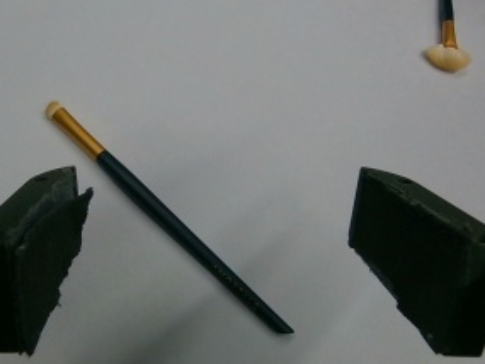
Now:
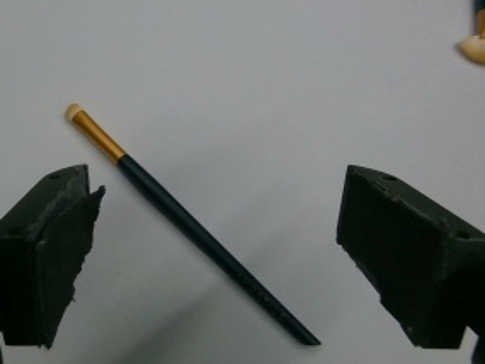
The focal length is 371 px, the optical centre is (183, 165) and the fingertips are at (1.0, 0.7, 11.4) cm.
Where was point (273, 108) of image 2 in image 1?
[256, 112]
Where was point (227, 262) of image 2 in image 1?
[217, 268]
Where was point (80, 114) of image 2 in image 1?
[60, 111]
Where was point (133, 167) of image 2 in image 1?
[113, 163]
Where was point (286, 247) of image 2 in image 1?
[284, 255]
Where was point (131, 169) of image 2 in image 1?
[111, 165]
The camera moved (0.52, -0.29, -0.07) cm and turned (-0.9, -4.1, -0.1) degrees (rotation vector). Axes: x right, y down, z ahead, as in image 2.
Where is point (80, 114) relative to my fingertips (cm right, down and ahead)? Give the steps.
Match in image 1: (60, 111)
Lens distortion: small, but there's too little parallax to triangulate reliably
Depth ≈ 18.7 cm
Right of the camera = (x - centre x) * depth / focal length = (80 - 183) * 18.7 / 371 = -5.2 cm
Down from the camera = (y - centre y) * depth / focal length = (114 - 165) * 18.7 / 371 = -2.6 cm
Offset = (right, down, depth) - fingertips = (-5.2, -2.6, 18.7) - (1.0, 0.7, 11.4) = (-6.2, -3.3, 7.3) cm
Between the fingers? no
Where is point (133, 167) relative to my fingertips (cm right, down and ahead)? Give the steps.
Match in image 1: (113, 163)
Lens distortion: small, but there's too little parallax to triangulate reliably
Depth ≈ 17.2 cm
Right of the camera = (x - centre x) * depth / focal length = (133 - 183) * 17.2 / 371 = -2.3 cm
Down from the camera = (y - centre y) * depth / focal length = (167 - 165) * 17.2 / 371 = 0.1 cm
Offset = (right, down, depth) - fingertips = (-2.3, 0.1, 17.2) - (1.0, 0.7, 11.4) = (-3.3, -0.6, 5.8) cm
Between the fingers? no
